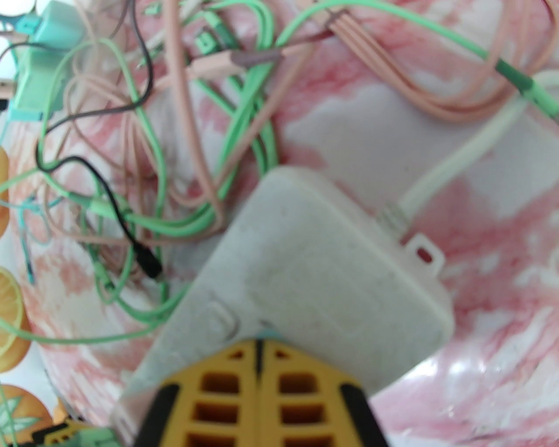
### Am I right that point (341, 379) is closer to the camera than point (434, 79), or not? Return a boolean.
True

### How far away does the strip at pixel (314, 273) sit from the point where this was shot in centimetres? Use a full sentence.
The strip at pixel (314, 273) has a depth from the camera of 7.5 cm.

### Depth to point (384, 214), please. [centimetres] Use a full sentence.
The camera sees point (384, 214) at a depth of 8.3 cm.

